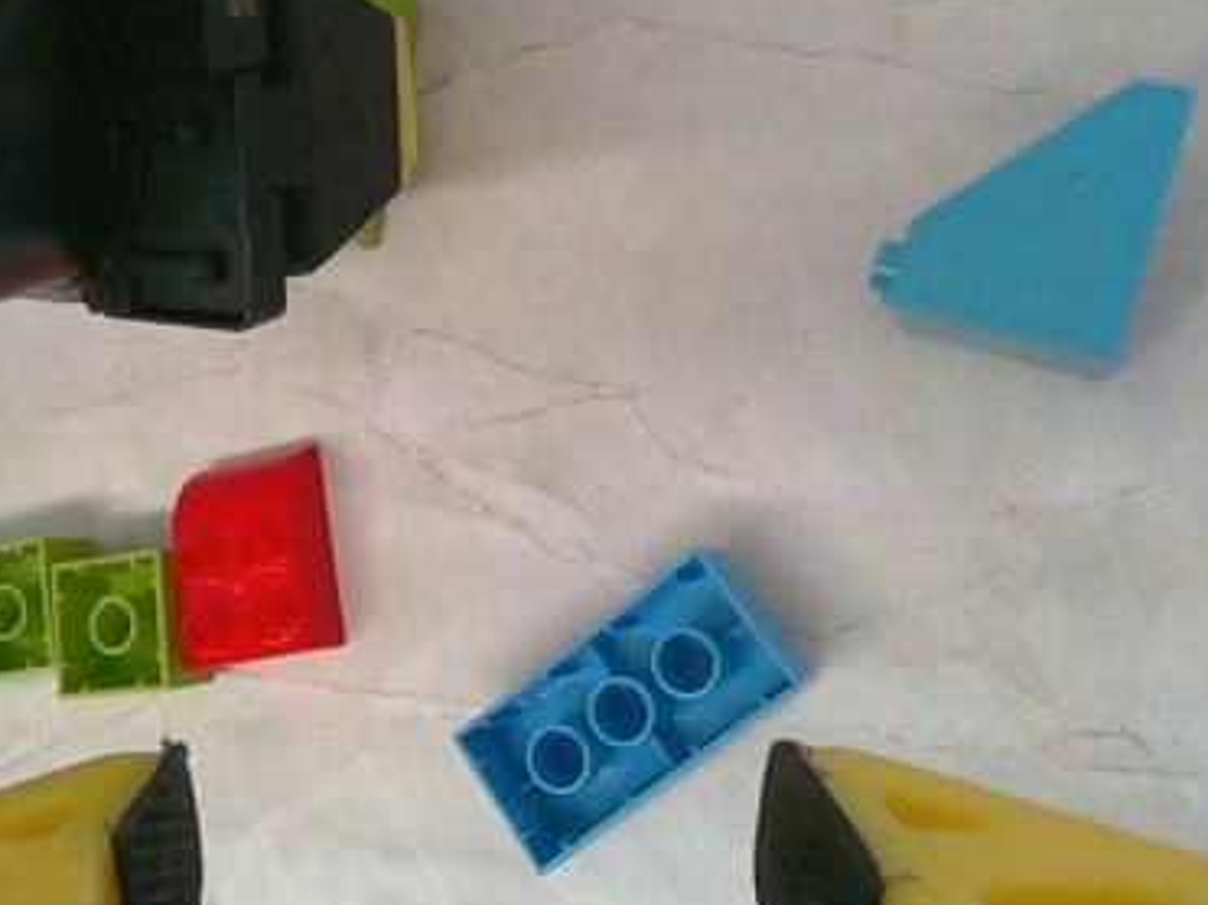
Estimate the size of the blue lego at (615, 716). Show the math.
True size ≈ 6.5 cm
Endpoints: (499, 802), (761, 609)
Size in the image = √((761 − 499)² + (802 − 609)²) = 325 px
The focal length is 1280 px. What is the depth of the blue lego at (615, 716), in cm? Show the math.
Depth = focal length × true size / size in the image = 1280 × 6.5 / 325 = 25.6 cm
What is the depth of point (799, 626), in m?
0.254
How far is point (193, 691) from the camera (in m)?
0.309
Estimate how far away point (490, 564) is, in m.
0.283
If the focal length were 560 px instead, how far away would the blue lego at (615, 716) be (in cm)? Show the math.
Depth = focal length × true size / size in the image = 560 × 6.5 / 325 = 11.2 cm
